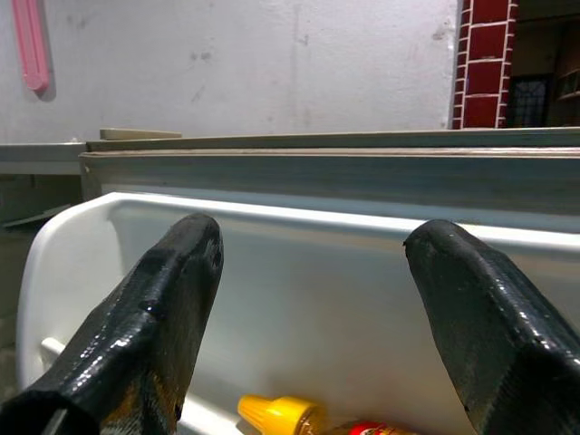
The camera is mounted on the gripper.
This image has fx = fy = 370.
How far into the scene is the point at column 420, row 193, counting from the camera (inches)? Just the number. 7.4
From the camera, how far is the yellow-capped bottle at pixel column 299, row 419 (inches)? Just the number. 6.3
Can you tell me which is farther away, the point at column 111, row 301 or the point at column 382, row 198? point at column 382, row 198
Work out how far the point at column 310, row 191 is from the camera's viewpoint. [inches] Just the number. 8.7
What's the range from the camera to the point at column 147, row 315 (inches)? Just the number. 2.4
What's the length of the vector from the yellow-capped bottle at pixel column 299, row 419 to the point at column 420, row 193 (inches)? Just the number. 4.8
